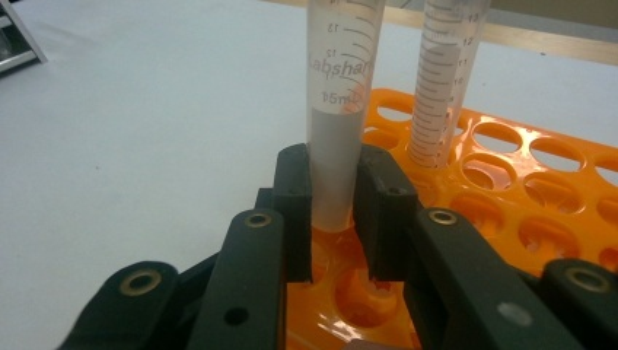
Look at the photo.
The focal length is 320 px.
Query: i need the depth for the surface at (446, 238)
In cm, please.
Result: 6.6
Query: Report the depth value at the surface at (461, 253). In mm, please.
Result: 62
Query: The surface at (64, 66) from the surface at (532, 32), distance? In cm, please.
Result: 47.8
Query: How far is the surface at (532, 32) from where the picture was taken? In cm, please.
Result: 34.5
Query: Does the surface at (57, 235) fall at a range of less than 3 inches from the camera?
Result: No
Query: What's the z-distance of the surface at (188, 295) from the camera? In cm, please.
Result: 6.5
